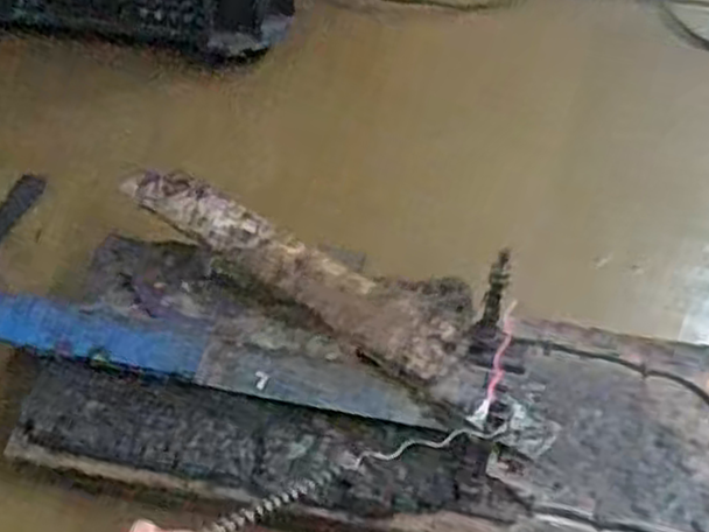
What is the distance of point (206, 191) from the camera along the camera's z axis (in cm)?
50.5

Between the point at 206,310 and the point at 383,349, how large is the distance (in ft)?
0.397

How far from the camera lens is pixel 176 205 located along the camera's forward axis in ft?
1.623

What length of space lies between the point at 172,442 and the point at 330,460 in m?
0.079

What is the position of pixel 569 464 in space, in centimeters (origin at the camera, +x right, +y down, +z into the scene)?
(10.8, 10.1, 45.3)

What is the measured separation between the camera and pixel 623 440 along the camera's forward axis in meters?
0.468

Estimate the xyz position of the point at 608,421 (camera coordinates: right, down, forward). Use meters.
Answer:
(0.133, 0.082, 0.475)

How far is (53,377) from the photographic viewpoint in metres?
0.450

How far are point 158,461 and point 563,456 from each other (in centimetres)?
20.4

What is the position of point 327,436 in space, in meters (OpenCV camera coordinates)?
(-0.014, 0.085, 0.441)

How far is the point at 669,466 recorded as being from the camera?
1.500 ft

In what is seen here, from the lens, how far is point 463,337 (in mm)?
436

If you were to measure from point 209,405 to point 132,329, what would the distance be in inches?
2.19

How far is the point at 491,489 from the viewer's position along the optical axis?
1.419 feet

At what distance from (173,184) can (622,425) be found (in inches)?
11.06

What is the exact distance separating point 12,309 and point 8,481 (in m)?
0.093

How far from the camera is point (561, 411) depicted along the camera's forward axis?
47.4cm

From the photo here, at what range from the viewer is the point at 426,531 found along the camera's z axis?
1.384ft
